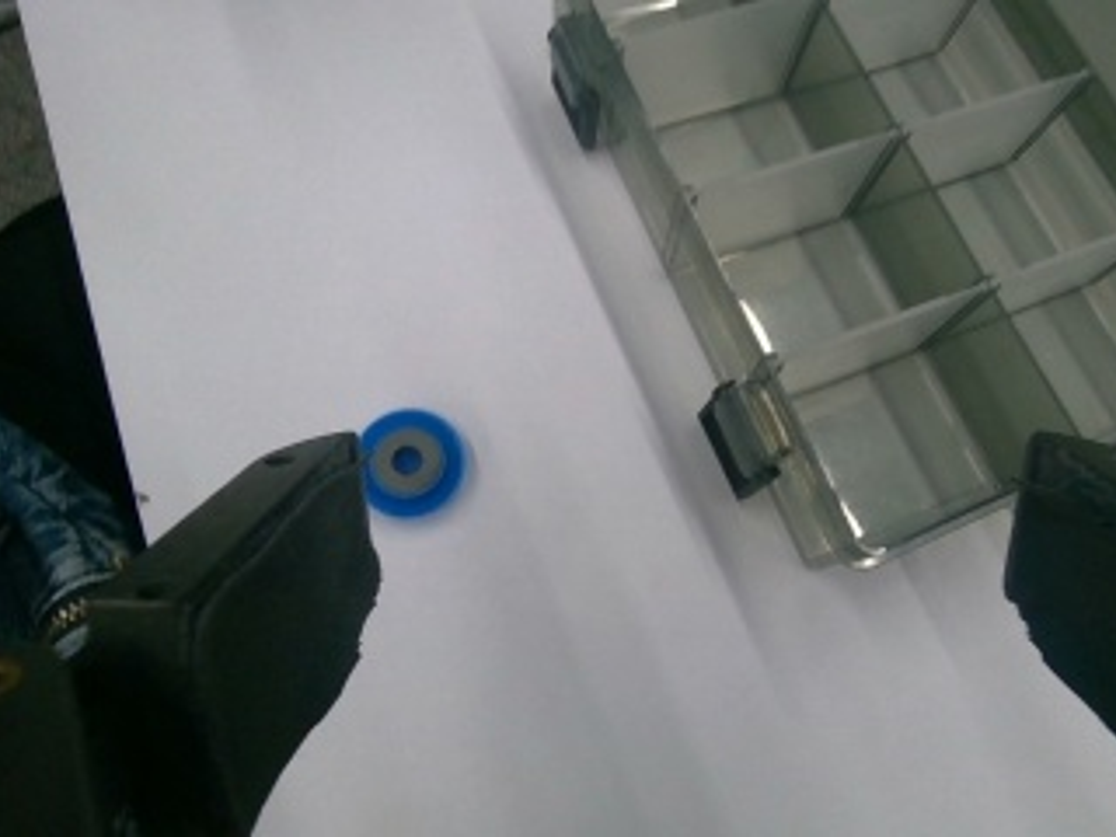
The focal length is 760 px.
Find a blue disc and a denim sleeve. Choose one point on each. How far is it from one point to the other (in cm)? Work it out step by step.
Blue disc: pixel (413, 444), depth ≈ 19.8 cm
Denim sleeve: pixel (1, 531), depth ≈ 23.4 cm
Gap in the image plane ≈ 14.1 cm
Depth gap = 23.4 - 19.8 = 3.6 cm
Distance = √(gap in the image plane² + depth gap²) = √(14.1² + 3.6²) = 14.6 cm
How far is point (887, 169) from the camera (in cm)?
21.2
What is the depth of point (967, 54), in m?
0.26
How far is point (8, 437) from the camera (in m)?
0.26
